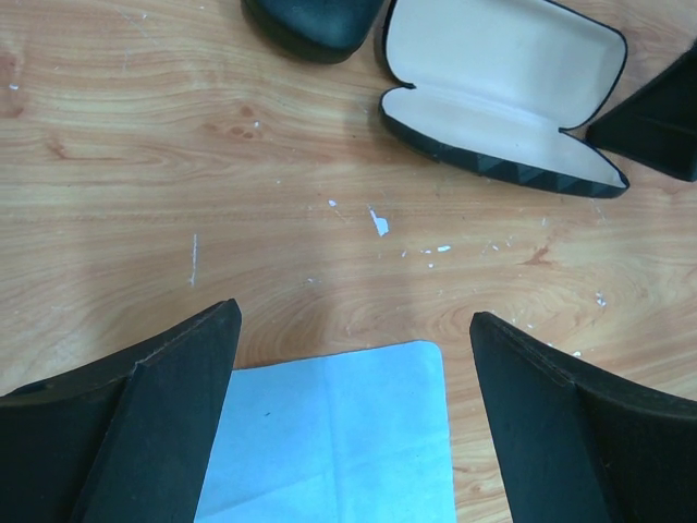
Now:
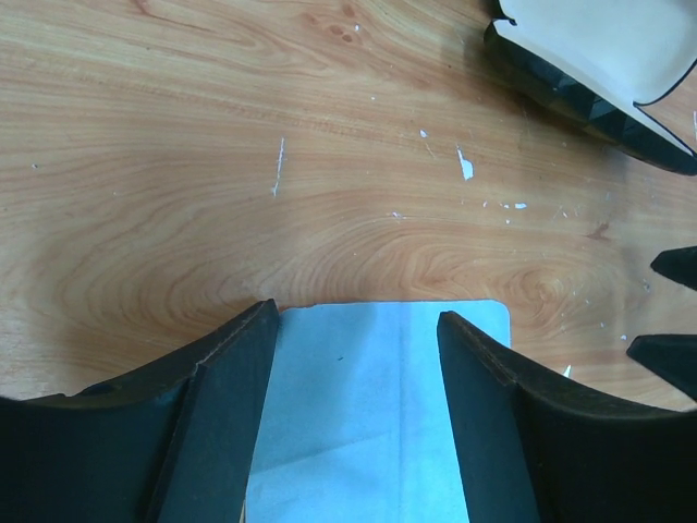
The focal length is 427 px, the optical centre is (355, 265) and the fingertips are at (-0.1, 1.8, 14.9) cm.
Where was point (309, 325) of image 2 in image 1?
[234, 388]
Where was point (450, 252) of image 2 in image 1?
[370, 304]
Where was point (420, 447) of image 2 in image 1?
[358, 482]
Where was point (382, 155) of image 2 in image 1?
[293, 230]
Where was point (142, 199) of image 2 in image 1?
[76, 308]
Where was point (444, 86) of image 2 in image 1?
[350, 156]
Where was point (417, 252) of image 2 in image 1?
[336, 309]
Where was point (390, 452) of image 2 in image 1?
[326, 490]
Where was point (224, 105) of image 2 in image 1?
[139, 217]
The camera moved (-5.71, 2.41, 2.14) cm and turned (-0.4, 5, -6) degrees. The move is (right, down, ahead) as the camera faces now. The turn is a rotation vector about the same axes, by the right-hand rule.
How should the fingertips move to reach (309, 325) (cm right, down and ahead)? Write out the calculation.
Match in image 1: (234, 388)
Lens distortion: small
With the camera's turn undone = (234, 388) rotated by (0.4, -5, 6) degrees = (180, 373)
Parallax in x = 180 − 309 = -129 px
Pixels from centre = 180 − 355 = -175 px
Depth = (focal length × move right − pixels from centre × move ahead) ÷ parallax = (427 × (-5.71) − (-175) × 2.14) ÷ (-129) = (-2438.17 − (-374.5)) ÷ (-129) = -2063.67 ÷ (-129) = 16.0 cm
Right of the camera = (x − centre x) × depth ÷ focal length = (309 − 355) × 16.0 ÷ 427 = -1.7 cm
Down from the camera = (y − centre y) × depth ÷ focal length = (325 − 265) × 16.0 ÷ 427 = 2.2 cm
From the fingertips = (right, down, depth) − fingertips = (-1.7, 2.2, 16.0) − (-0.1, 1.8, 14.9) = (-1.6, 0.4, 1.1) cm
Between the fingers? maybe
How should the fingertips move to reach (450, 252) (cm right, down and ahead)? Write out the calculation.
Match in image 1: (370, 304)
Lens distortion: small
With the camera's turn undone = (370, 304) rotated by (0.4, -5, 6) degrees = (329, 300)
Parallax in x = 329 − 450 = -121 px
Pixels from centre = 329 − 355 = -26 px
Depth = (focal length × move right − pixels from centre × move ahead) ÷ parallax = (427 × (-5.71) − (-26) × 2.14) ÷ (-121) = (-2438.17 − (-55.64)) ÷ (-121) = -2382.53 ÷ (-121) = 19.7 cm
Right of the camera = (x − centre x) × depth ÷ focal length = (450 − 355) × 19.7 ÷ 427 = 4.4 cm
Down from the camera = (y − centre y) × depth ÷ focal length = (252 − 265) × 19.7 ÷ 427 = -0.6 cm
From the fingertips = (right, down, depth) − fingertips = (4.4, -0.6, 19.7) − (-0.1, 1.8, 14.9) = (4.5, -2.4, 4.8) cm
Between the fingers? no
